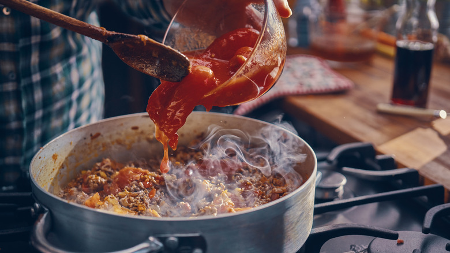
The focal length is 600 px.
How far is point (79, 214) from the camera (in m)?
0.57
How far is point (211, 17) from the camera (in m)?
0.76
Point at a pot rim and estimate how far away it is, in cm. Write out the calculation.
Pixel: (174, 219)
Edge pixels: (31, 178), (315, 178)
Span in the image = 315 - 31 = 284 px
Real span ~ 28.0 cm
Distance = focal length * real span / span in the image = 600 * 28.0 / 284 = 59.2 cm
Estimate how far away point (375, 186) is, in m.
0.82
